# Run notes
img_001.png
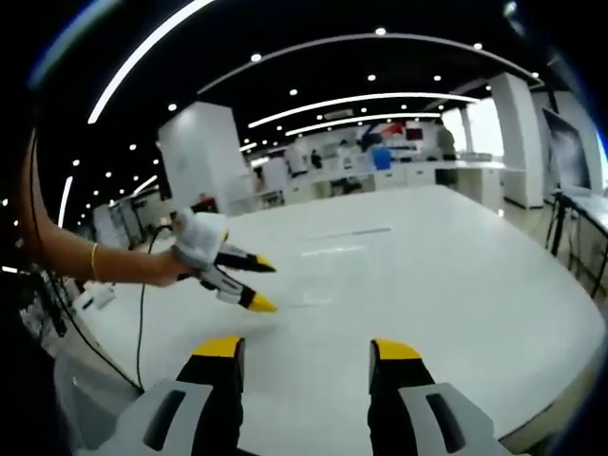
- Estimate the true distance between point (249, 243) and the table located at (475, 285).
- 70.2 cm.
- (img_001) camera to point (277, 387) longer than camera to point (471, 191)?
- No.
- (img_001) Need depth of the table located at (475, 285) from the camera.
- 26.1 cm.
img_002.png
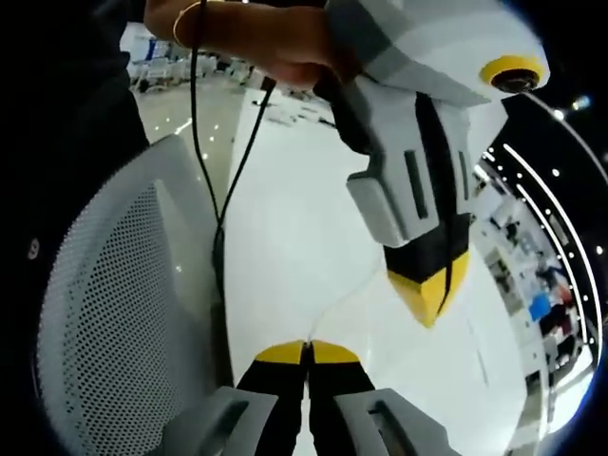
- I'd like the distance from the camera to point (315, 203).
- 42.2 cm.
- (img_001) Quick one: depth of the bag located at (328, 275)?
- 42.5 cm.
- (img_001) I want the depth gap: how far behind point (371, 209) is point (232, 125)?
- 179.6 cm.
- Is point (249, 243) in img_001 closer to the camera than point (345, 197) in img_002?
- No.
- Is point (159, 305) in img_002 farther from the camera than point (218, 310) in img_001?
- No.
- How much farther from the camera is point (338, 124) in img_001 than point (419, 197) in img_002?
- 441.6 cm.
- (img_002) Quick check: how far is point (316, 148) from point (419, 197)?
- 64.1 cm.
